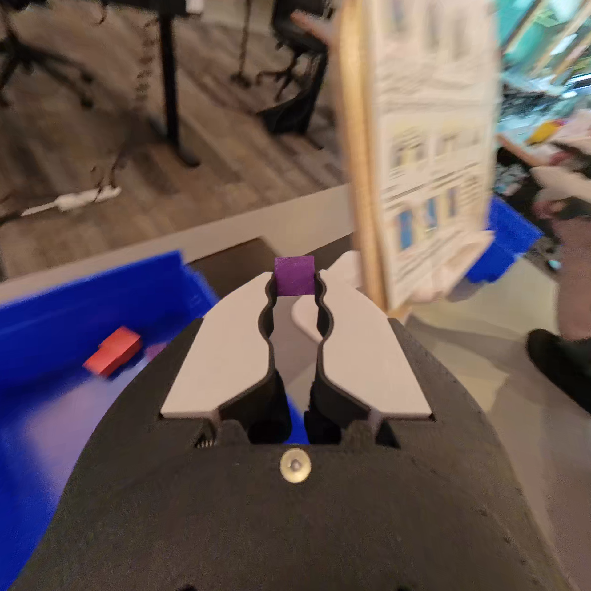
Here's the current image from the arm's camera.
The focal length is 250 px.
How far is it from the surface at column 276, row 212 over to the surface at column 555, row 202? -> approx. 17.1 in
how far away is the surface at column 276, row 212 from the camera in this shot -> approx. 20.2 in
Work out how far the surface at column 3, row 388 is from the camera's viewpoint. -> approx. 9.4 in
